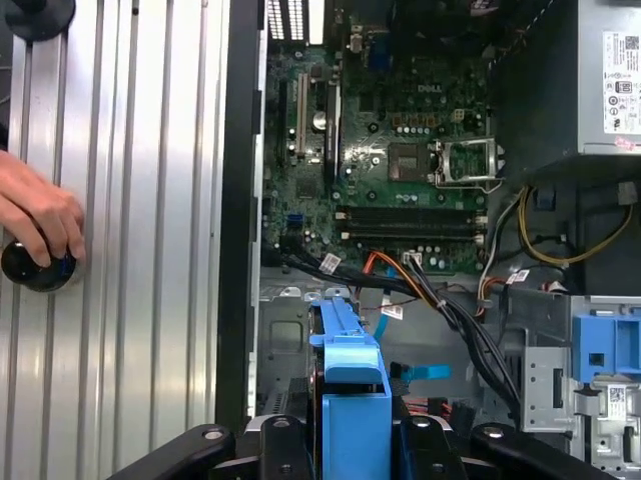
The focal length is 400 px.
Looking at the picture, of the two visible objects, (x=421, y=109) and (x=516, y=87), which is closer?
(x=516, y=87)

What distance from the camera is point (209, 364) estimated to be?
0.437 m

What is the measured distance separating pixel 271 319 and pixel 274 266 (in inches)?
2.49

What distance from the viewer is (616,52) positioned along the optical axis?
29.4 cm

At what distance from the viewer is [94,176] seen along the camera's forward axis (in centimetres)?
44.8

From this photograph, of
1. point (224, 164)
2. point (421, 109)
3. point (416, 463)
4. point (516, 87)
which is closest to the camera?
point (416, 463)

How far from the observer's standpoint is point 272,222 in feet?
1.393

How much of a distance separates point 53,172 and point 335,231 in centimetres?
32.6

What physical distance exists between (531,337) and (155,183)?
40.8 centimetres

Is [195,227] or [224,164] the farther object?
[195,227]

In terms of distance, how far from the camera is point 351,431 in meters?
0.115

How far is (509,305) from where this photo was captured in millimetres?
361

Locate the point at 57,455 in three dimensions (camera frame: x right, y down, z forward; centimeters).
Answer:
(-28.7, 23.3, 43.4)

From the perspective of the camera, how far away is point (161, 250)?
44.5 centimetres

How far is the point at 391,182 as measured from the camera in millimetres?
429

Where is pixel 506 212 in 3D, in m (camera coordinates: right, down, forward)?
(0.201, -0.034, 0.422)

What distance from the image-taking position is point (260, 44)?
280mm

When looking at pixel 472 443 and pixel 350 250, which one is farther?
pixel 350 250

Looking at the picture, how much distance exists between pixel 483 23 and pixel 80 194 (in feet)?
1.458

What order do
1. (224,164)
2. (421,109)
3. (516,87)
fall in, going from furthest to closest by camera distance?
1. (421,109)
2. (516,87)
3. (224,164)

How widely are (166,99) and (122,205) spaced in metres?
0.131

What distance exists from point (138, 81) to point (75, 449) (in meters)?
0.419

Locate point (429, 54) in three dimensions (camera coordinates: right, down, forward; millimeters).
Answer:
(108, -184, 382)
